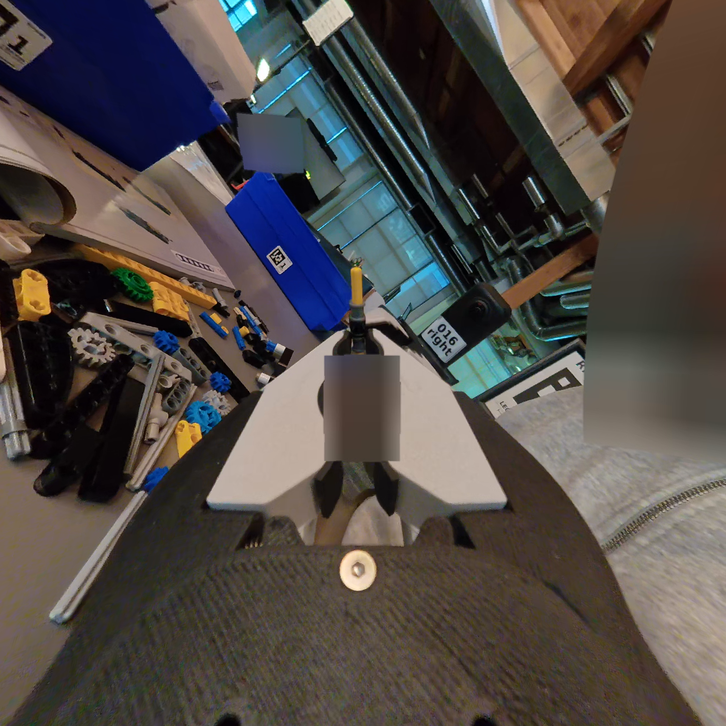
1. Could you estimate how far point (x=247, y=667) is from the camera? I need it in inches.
1.6
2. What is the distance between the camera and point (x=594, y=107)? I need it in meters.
2.552
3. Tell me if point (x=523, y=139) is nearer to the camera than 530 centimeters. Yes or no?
Yes
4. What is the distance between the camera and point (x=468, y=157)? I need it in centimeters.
412.8
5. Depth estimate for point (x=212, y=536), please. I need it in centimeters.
5.8
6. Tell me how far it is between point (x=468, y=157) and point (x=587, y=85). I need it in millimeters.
1786
